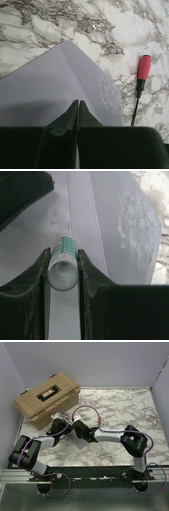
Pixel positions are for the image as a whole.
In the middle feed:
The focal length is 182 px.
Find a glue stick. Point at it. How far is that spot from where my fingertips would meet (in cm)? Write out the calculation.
Where the fingertips would meet: pixel (66, 254), depth ≈ 14.9 cm
Glue stick: pixel (62, 274), depth ≈ 11.5 cm
Forward = object depth - fingertip depth = 11.5 - 14.9 = -3.4 cm
Right of the fingertips ≈ -0.1 cm
Down from the fingertips ≈ 0.8 cm
Distance = sqrt(forward^2 + right^2 + down^2) = sqrt((-3.4)^2 + (-0.1)^2 + 0.8^2) = 3.5 cm
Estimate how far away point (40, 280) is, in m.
0.088
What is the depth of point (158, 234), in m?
0.185
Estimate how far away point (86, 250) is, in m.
0.181
